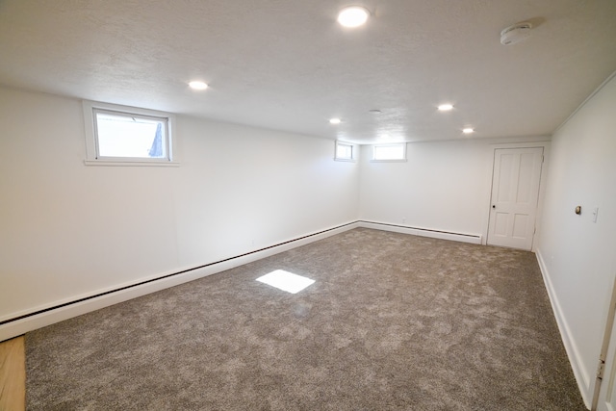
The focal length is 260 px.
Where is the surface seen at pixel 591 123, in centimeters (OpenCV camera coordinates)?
(255, -74, 236)

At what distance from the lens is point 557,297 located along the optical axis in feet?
9.39

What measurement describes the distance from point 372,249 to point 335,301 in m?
2.33

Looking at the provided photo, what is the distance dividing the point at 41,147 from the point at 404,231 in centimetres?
655

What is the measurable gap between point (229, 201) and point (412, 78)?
3.13 m

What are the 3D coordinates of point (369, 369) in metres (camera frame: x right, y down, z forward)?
(0.48, 1.28, 2.06)

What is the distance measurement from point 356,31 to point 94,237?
10.8 feet

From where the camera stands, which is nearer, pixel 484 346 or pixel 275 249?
pixel 484 346

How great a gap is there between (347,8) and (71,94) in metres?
2.87

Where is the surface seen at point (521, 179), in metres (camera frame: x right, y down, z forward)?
(4.19, -0.51, 5.17)

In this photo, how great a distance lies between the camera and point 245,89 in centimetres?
234

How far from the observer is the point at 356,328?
2584mm

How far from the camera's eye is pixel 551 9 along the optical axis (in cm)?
111

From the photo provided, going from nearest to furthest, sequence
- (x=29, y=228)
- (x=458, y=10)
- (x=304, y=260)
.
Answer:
(x=458, y=10) < (x=29, y=228) < (x=304, y=260)

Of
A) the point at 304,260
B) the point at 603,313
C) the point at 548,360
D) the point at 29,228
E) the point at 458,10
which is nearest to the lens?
the point at 458,10

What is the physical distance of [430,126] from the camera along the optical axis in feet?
13.5

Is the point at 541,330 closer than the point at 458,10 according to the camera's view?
No

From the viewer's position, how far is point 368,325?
263 cm

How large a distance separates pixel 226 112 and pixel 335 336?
2.82 m

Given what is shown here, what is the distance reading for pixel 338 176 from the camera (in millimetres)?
6594

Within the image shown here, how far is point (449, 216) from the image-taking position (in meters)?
6.03

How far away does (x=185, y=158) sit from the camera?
3631mm
